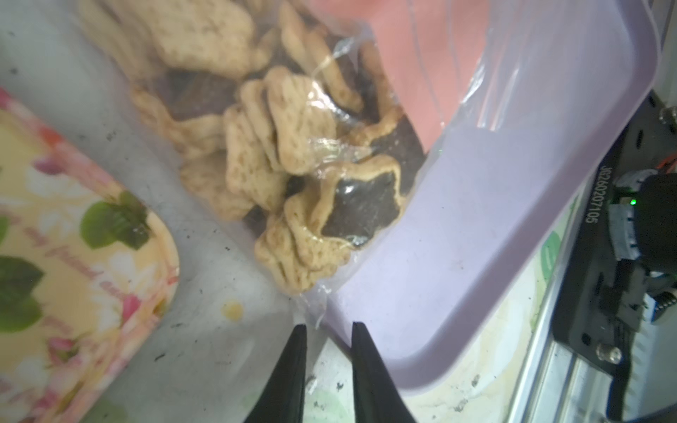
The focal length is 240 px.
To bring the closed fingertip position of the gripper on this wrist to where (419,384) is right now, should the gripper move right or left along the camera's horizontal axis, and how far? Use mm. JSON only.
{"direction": "right", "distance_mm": 43}

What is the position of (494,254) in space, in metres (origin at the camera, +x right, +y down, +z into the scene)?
(0.096, 0.028, 0.139)

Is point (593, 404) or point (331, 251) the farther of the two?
point (593, 404)

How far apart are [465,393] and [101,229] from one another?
0.609ft

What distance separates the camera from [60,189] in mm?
78

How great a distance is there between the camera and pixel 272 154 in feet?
0.20

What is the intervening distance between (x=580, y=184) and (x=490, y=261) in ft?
0.27

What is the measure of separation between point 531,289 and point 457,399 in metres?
0.08

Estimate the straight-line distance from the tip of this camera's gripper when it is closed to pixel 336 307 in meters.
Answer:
0.01

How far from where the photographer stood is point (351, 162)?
0.07 meters

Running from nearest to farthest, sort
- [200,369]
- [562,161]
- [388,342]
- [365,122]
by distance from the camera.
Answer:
[365,122], [200,369], [388,342], [562,161]

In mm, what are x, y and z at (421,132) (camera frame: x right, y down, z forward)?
(27, -20, 71)

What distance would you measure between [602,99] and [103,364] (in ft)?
1.03

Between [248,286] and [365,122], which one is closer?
[365,122]

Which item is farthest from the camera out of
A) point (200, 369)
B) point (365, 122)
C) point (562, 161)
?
point (562, 161)

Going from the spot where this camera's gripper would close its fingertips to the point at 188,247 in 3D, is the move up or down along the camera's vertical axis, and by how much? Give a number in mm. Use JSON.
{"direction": "up", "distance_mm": 35}

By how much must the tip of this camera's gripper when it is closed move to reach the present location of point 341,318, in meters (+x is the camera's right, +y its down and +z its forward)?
(0.005, -0.002, 0.013)

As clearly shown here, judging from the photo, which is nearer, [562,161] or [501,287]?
[501,287]

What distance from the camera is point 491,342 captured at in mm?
139

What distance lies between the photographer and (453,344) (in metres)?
0.12

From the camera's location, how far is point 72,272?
8.0cm

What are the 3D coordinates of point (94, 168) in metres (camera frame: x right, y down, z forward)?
(-0.076, -0.011, 0.076)

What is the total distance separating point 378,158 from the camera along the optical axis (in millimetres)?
67

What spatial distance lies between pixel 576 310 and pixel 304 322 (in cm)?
17.4

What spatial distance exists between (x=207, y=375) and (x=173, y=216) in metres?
0.06

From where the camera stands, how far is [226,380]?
3.79 inches

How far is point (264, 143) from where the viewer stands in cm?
6.1
